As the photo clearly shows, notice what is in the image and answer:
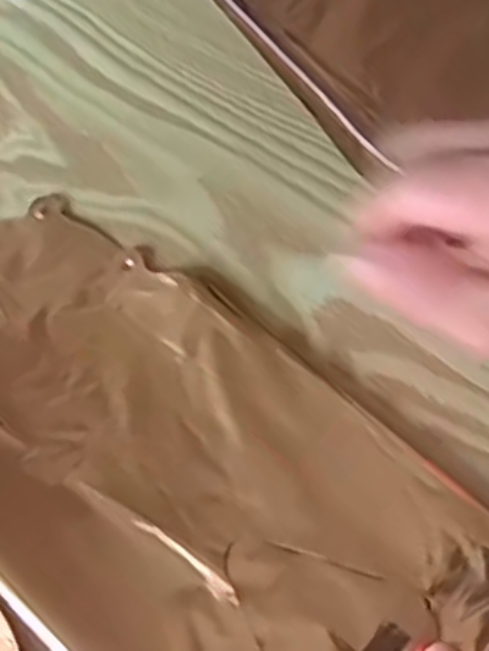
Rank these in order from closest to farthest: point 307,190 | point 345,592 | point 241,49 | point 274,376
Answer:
point 345,592 → point 274,376 → point 307,190 → point 241,49

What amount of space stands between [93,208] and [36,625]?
177 millimetres

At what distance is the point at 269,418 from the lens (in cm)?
34.1

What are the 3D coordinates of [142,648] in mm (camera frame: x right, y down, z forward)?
(-36, 115, 311)

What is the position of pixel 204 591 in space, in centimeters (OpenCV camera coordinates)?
(-1.5, 9.7, 31.9)

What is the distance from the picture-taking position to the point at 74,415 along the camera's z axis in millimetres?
350

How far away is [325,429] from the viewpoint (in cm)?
33.6

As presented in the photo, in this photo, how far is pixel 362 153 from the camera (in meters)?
0.393

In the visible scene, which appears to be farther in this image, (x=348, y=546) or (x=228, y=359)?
(x=228, y=359)

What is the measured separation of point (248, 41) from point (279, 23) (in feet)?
0.053

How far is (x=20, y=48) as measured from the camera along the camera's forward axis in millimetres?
436

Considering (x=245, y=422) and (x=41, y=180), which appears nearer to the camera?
(x=245, y=422)

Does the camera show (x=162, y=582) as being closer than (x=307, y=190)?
Yes

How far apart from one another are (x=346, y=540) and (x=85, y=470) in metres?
0.102

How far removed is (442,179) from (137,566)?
0.174 m

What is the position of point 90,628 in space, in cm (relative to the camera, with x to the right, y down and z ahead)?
(-5.5, 10.8, 31.5)

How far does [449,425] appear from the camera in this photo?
338 millimetres

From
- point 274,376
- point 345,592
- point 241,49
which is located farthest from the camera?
point 241,49

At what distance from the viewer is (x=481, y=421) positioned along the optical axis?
0.337 meters

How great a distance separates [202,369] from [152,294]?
40 millimetres

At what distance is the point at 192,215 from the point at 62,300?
6.6cm

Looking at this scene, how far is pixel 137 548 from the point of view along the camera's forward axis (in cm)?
32.7

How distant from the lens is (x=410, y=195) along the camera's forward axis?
27.5 cm
